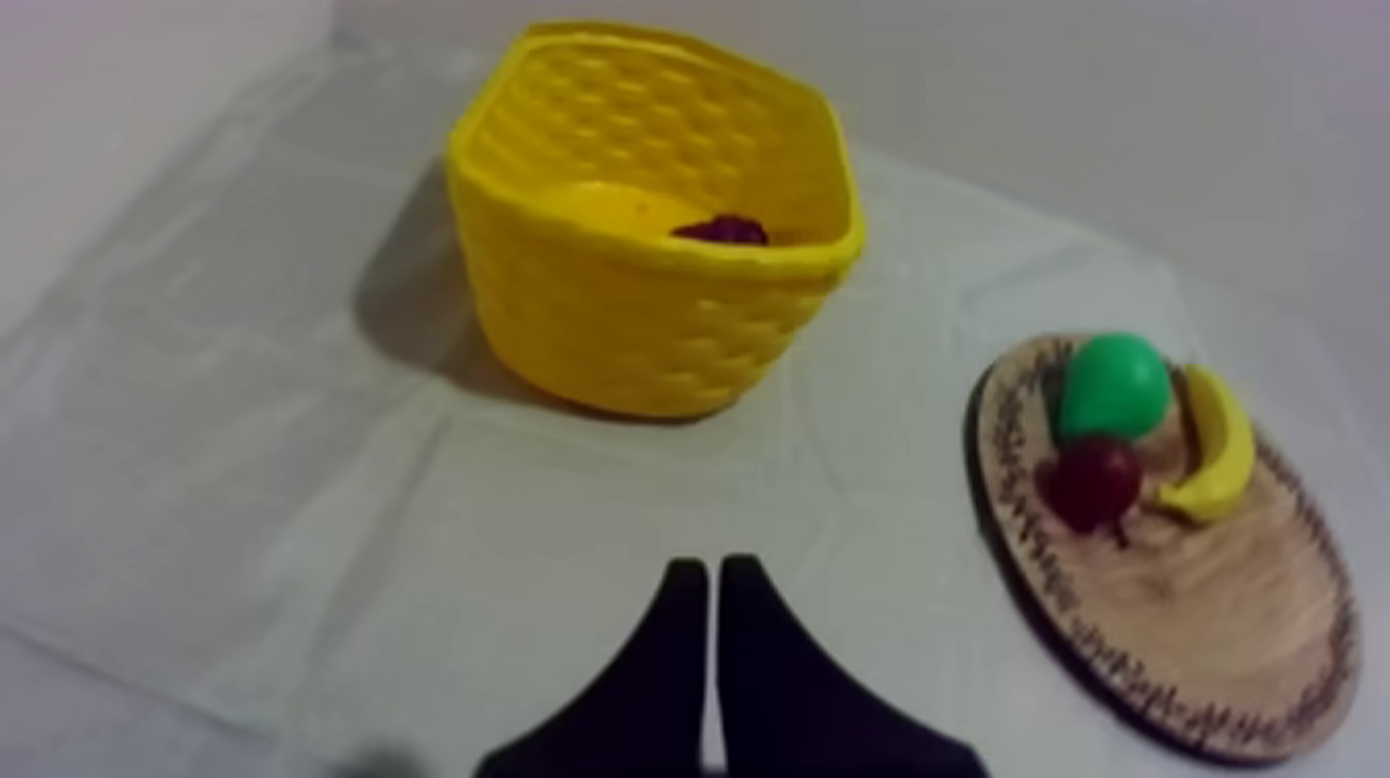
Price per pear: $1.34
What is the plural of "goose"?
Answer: Geese
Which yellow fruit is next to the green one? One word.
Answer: Banana
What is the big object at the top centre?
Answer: It is a yellow basket with a woven texture.
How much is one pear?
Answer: $1.34
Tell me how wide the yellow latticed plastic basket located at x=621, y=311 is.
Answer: about 17.9 centimetres
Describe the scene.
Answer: A yellow basket with something dark purple inside stands on a pale, wrinkled sheet. To its right, a wooden board with a dark patterned rim holds a banana, a green item and a dark red item. Two dark gripper fingers reach in from the bottom.
